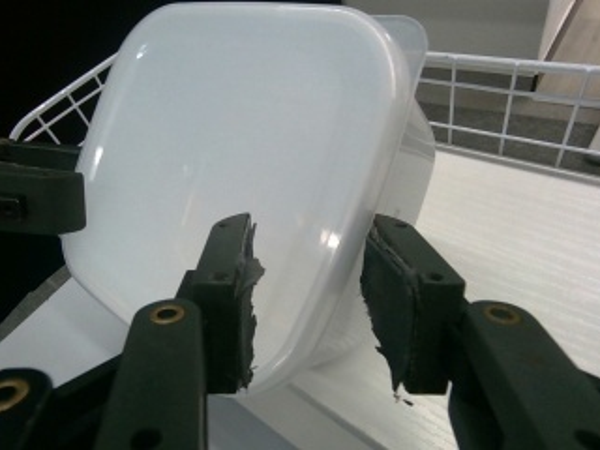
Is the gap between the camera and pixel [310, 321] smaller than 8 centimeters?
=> no
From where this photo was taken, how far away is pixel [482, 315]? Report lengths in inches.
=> 2.8 inches
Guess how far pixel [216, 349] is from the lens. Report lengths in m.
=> 0.077 meters
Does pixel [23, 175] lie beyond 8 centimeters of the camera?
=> yes
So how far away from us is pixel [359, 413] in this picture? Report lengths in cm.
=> 14.6 centimeters
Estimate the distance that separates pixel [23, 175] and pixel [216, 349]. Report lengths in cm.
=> 10.4 centimeters
